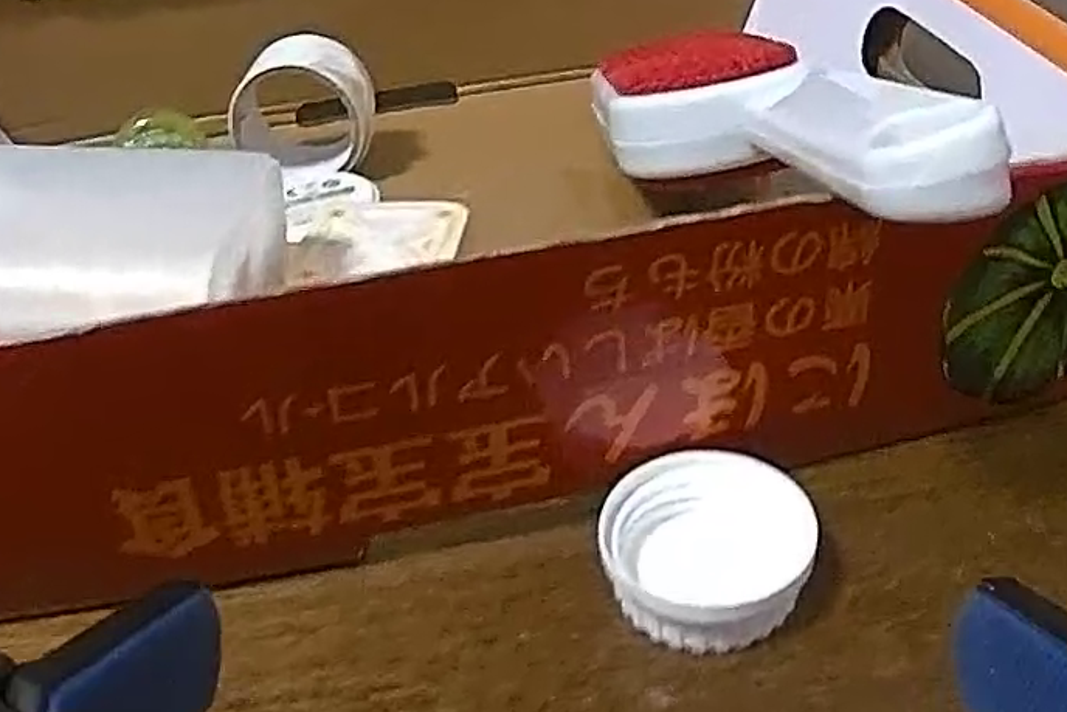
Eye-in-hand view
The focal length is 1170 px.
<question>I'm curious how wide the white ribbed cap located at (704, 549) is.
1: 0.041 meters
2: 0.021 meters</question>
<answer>1</answer>
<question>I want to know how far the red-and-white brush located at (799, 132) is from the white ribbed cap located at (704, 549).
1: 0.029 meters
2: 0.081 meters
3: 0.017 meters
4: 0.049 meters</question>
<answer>2</answer>
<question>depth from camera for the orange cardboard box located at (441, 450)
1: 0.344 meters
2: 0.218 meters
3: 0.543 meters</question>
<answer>2</answer>
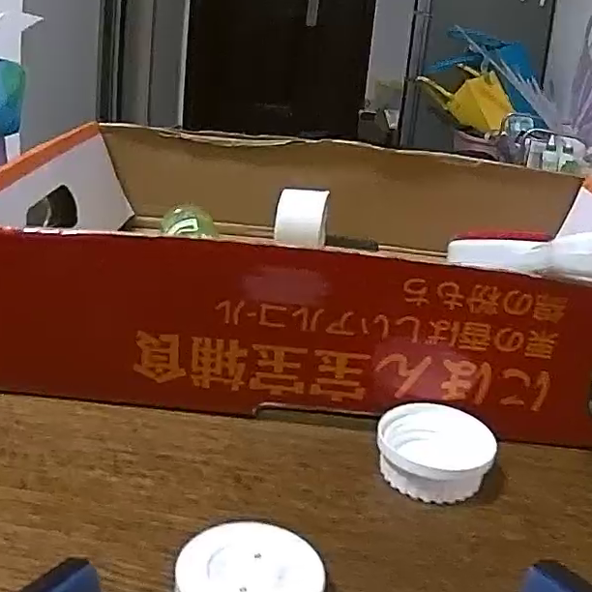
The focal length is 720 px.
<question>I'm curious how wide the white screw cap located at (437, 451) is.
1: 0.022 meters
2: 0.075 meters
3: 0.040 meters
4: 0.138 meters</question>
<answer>3</answer>
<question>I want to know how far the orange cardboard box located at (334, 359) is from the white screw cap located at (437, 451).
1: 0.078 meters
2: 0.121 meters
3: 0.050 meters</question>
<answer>3</answer>
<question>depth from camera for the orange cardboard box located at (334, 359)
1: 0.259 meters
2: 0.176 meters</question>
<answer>1</answer>
